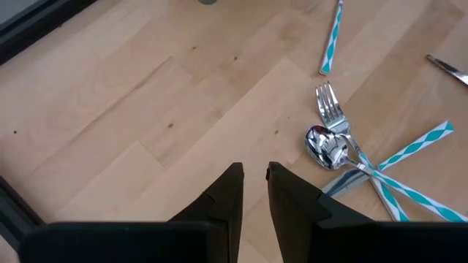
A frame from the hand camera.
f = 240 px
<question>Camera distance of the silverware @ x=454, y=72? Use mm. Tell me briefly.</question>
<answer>314 mm or so.</answer>
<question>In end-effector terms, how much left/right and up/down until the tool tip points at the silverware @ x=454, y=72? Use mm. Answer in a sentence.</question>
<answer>Shift it 282 mm right and 26 mm up.</answer>
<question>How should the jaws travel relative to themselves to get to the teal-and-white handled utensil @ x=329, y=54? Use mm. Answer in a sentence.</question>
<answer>It needs 107 mm right, 48 mm up and 217 mm forward.</answer>
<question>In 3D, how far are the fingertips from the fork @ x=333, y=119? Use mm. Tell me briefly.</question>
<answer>About 196 mm from the fork @ x=333, y=119.</answer>
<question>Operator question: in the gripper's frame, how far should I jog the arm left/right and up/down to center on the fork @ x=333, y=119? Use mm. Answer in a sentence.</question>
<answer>To line the gripper up with the fork @ x=333, y=119 in its own frame, it should move 102 mm right and 22 mm down.</answer>
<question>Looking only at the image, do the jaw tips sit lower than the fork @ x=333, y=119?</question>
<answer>Yes.</answer>
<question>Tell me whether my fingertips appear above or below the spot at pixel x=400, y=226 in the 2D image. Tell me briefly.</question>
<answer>In the 2D image, the fingertips are above the spot at pixel x=400, y=226.</answer>
